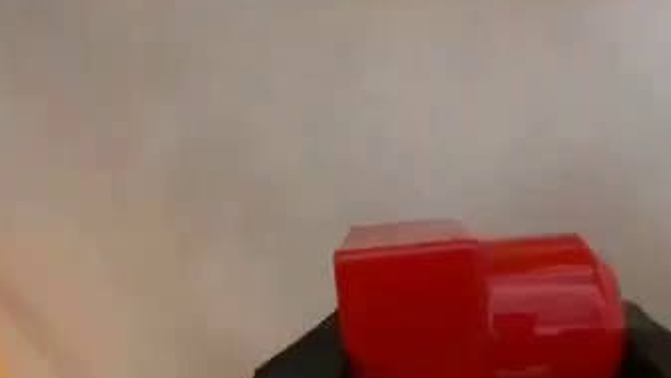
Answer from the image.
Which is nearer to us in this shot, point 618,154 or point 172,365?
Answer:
point 618,154
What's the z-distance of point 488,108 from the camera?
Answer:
167 mm
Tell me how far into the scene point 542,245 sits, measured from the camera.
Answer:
82 mm
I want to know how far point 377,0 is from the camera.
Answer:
178 mm
